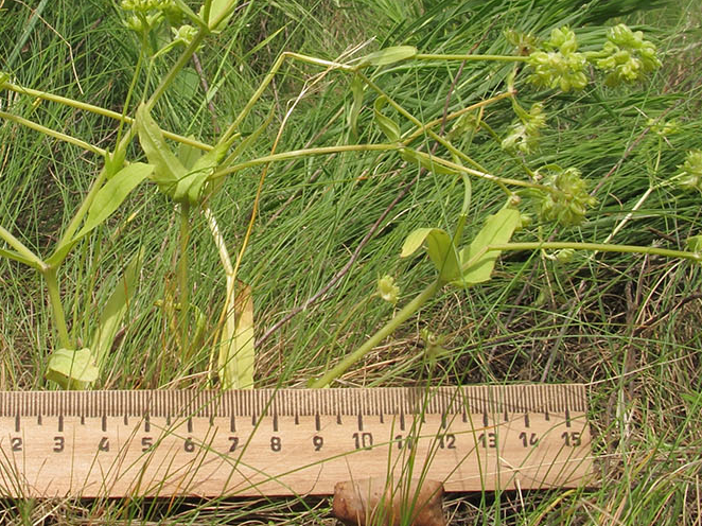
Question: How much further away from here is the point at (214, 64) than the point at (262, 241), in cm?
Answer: 9.7 cm.

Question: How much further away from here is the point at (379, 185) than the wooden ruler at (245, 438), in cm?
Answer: 6.2 cm.

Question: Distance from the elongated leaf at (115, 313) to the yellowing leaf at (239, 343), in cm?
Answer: 3.2 cm.

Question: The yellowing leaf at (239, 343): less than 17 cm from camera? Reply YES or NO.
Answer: NO.

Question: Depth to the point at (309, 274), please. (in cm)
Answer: 32.7 cm.

